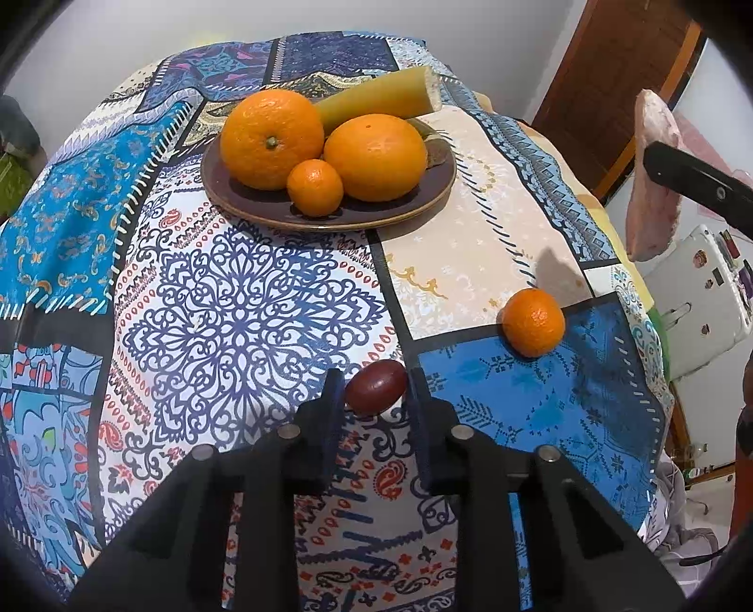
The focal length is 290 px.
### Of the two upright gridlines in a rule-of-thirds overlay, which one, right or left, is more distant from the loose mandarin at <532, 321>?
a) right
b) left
b

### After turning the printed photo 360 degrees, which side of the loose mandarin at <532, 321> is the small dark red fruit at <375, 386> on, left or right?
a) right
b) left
b

